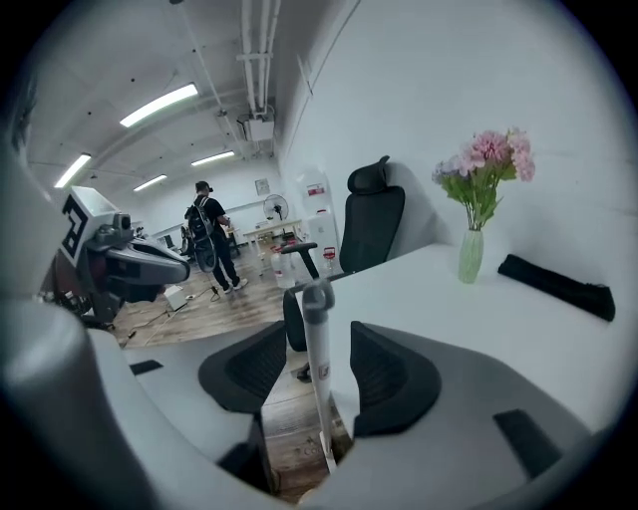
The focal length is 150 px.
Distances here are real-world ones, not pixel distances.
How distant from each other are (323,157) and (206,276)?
324.1cm

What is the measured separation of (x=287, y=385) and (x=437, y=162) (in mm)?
1378

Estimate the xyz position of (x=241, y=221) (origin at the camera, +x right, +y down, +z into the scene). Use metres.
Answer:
(-2.485, -0.969, 4.468)

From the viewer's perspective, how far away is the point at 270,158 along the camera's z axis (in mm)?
4228

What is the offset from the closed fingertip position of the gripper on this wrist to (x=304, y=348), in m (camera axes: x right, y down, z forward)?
(-0.053, 0.347, 0.452)

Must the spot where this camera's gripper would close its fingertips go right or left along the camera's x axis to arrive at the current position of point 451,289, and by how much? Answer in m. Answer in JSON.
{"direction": "right", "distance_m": 0.312}

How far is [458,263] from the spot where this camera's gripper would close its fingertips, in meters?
0.50

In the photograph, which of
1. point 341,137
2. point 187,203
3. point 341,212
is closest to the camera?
point 341,137

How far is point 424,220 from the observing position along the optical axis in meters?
0.56

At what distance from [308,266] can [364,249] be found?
42.2cm

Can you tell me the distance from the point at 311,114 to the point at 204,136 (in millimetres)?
3455

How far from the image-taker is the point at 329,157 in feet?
3.97

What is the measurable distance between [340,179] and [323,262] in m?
0.78

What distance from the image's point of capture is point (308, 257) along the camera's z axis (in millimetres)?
1021

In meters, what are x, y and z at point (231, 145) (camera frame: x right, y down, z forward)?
(-2.443, -2.967, 3.339)

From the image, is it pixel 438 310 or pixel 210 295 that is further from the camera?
pixel 210 295

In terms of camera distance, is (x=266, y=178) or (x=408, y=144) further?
(x=266, y=178)

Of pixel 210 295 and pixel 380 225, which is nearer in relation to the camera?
pixel 380 225

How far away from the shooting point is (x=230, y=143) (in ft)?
10.75

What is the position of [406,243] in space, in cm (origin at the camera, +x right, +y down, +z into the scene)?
(44.3, -4.2, 70.1)

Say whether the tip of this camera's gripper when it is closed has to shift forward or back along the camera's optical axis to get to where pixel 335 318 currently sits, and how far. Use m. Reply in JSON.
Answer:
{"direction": "forward", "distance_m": 0.182}

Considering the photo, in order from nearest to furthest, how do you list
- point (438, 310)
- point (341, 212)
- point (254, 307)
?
point (438, 310) < point (341, 212) < point (254, 307)

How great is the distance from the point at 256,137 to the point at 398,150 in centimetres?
351.4

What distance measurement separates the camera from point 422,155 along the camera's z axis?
463 millimetres

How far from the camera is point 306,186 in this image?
4.567 feet

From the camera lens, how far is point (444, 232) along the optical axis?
1.592 feet

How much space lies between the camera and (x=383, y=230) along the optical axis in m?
0.64
